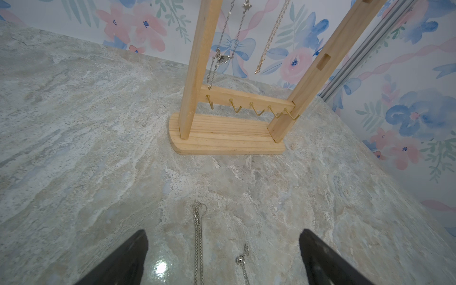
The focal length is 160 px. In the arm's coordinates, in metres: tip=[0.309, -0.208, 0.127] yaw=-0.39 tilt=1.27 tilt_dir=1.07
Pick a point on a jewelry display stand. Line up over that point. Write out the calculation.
Jewelry display stand: at (200, 134)
Going straight down, the gripper lands at: (188, 271)
Gap right in the picture ≈ -0.011 m (measured in the arm's xy plane; from this camera angle, the point appears right of the landing spot)
Gap up in the picture ≈ 0.186 m
Picture right, in the arm's axes = (cos(yaw), sin(yaw)) = (cos(-0.39), sin(-0.39)) = (0.925, -0.380)
Picture up, in the arm's axes = (-sin(yaw), cos(yaw)) = (0.380, 0.925)
Move = gap right × picture right + gap up × picture up = -0.011 × (0.925, -0.380) + 0.186 × (0.380, 0.925) = (0.061, 0.176) m
Target = tip + move = (0.309, -0.208) + (0.061, 0.176) = (0.370, -0.032) m
Distance to move = √(0.061² + 0.176²) = 0.186 m
Lined up already (within 0.02 m)? 0.186 ≥ 0.02, so no
